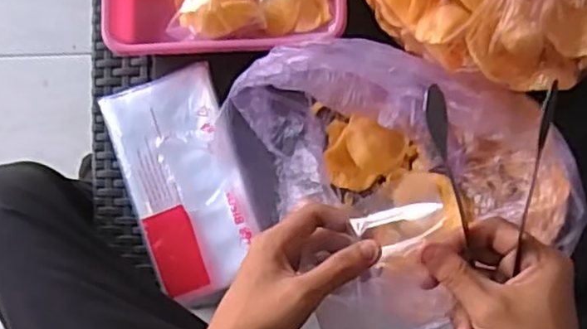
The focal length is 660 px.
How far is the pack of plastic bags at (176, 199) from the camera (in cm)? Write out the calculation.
Edge pixels: (151, 81), (221, 292)
Physical size ≈ 20.8 cm
Size in pixels = √((221 − 151)² + (292 − 81)²) = 222 px
Depth = focal length × physical size / size in pixels = 660 × 20.8 / 222 = 61.8 cm
